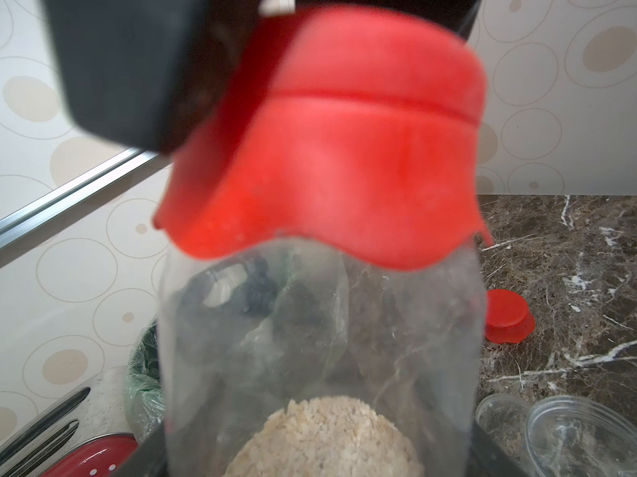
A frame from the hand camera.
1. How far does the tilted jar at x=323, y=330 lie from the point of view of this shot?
The camera is 5.9 cm from the tilted jar at x=323, y=330.
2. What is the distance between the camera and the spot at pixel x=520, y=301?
Its depth is about 36.3 cm.
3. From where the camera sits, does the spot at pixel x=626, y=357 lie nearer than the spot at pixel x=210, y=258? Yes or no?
no
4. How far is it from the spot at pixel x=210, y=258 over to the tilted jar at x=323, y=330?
Looks like 3.1 cm.
